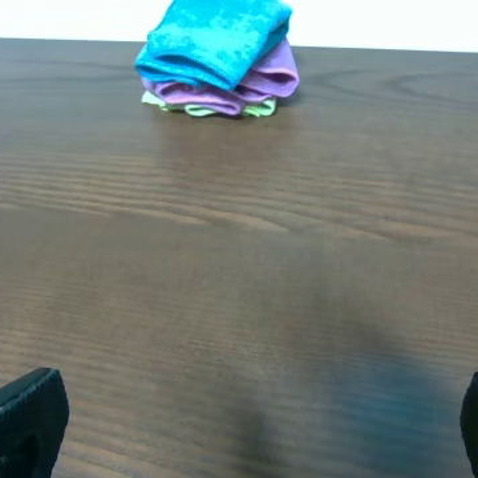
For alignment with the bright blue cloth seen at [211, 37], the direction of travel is left.
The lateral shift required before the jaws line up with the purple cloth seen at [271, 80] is 10 millimeters right.
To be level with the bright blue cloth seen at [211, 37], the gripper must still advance 359 millimeters.
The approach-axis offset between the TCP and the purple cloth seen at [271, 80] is 381 millimeters.
